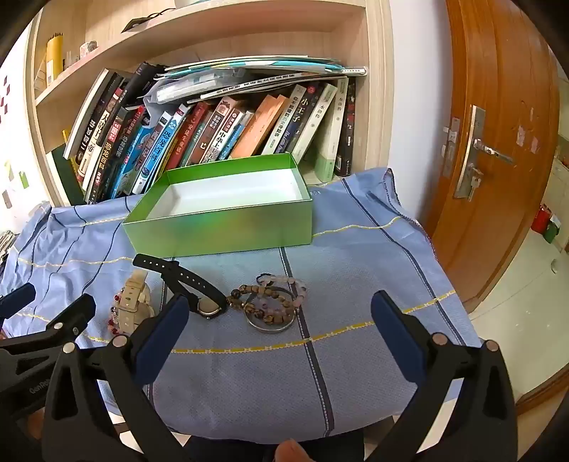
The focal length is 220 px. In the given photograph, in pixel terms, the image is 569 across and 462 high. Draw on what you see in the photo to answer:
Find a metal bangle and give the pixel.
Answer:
(272, 306)

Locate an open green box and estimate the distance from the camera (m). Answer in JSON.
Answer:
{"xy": [228, 227], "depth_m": 0.280}

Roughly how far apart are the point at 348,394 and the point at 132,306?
22.1cm

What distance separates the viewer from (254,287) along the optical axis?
0.246 m

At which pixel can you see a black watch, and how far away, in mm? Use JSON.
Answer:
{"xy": [194, 284], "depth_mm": 205}

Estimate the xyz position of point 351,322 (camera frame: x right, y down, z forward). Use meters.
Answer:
(0.074, 0.095, 0.208)

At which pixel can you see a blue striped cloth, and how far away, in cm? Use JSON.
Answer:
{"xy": [373, 249], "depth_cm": 29.1}

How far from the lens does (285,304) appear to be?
22.1 centimetres

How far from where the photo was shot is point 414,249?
0.275 meters

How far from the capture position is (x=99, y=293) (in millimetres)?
243

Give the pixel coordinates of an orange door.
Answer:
(498, 142)

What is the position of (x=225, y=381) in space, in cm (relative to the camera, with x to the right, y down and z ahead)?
(-5.2, 14.1, 16.5)

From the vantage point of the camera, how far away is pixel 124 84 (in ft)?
1.013

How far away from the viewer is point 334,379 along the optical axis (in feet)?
0.528

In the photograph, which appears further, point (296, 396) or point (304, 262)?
point (304, 262)

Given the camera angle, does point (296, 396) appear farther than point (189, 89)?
No

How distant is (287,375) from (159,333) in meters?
0.144

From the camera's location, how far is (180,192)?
44.8 cm

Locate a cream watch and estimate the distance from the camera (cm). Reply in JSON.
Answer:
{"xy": [133, 299], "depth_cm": 18.0}

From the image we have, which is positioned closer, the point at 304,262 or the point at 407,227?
the point at 304,262

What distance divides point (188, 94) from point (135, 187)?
0.274 m

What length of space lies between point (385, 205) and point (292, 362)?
11.73 inches

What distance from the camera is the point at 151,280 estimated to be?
0.268m
